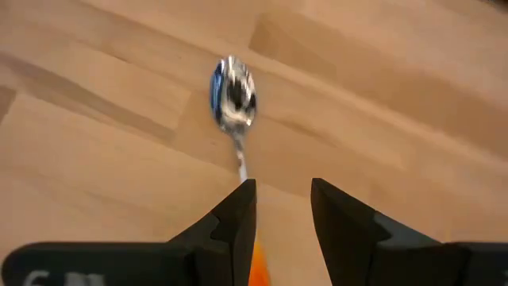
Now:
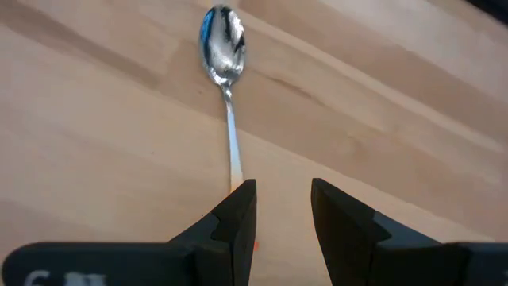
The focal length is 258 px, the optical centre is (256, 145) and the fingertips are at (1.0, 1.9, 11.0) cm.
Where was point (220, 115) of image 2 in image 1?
[232, 167]
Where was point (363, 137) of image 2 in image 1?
[382, 178]
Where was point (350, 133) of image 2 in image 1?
[367, 174]
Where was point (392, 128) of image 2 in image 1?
[413, 165]
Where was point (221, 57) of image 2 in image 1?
[231, 109]
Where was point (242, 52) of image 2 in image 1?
[252, 104]
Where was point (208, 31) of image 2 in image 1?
[219, 90]
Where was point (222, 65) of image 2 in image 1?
[233, 118]
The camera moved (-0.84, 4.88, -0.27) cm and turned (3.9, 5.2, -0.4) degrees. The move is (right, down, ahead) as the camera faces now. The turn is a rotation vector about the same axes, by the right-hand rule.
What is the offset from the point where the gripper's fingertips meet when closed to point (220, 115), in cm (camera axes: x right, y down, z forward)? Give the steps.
Match in image 1: (232, 167)
Lens distortion: small
Without the rotation = (232, 167) rotated by (-3.9, -5.2, 0.4) degrees = (208, 185)
Shift in y = 185 - 115 = 70 px
Pixels from centre = 185 - 145 = 40 px
Depth = (focal length * move down - pixels from centre * move ahead) / shift = (258 * 4.88 - 40 * (-0.27)) / 70 = (1259.04 - (-10.8)) / 70 = 1269.84 / 70 = 18.1 cm
Right of the camera = (x - centre x) * depth / focal length = (220 - 256) * 18.1 / 258 = -2.5 cm
Down from the camera = (y - centre y) * depth / focal length = (115 - 145) * 18.1 / 258 = -2.1 cm
From the fingertips = (right, down, depth) - fingertips = (-2.5, -2.1, 18.1) - (1.0, 1.9, 11.0) = (-3.5, -4.0, 7.1) cm
Between the fingers? no
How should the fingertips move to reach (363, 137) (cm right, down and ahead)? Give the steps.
Match in image 1: (382, 178)
Lens distortion: small
Without the rotation = (382, 178) rotated by (-3.9, -5.2, 0.4) degrees = (355, 195)
Shift in y = 195 - 137 = 58 px
Pixels from centre = 195 - 145 = 50 px
Depth = (focal length * move down - pixels from centre * move ahead) / shift = (258 * 4.88 - 50 * (-0.27)) / 58 = (1259.04 - (-13.5)) / 58 = 1272.54 / 58 = 21.9 cm
Right of the camera = (x - centre x) * depth / focal length = (363 - 256) * 21.9 / 258 = 9.1 cm
Down from the camera = (y - centre y) * depth / focal length = (137 - 145) * 21.9 / 258 = -0.7 cm
From the fingertips = (right, down, depth) - fingertips = (9.1, -0.7, 21.9) - (1.0, 1.9, 11.0) = (8.1, -2.6, 10.9) cm
Between the fingers? no
